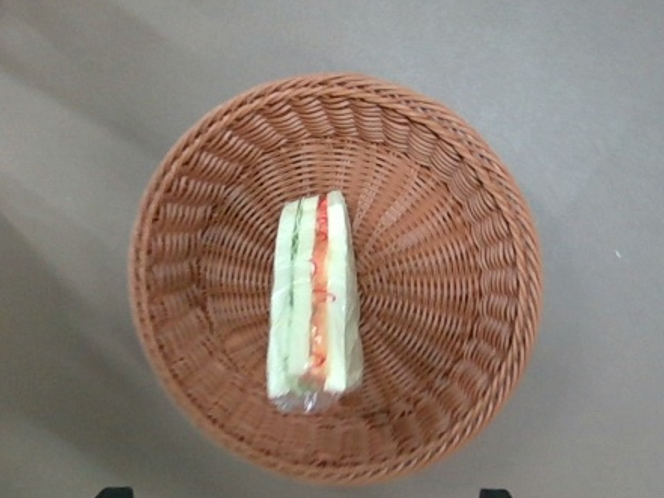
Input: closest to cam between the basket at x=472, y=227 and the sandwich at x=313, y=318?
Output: sandwich
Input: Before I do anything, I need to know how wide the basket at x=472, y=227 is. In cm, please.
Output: 29.2
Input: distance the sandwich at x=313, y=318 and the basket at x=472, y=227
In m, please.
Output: 0.142
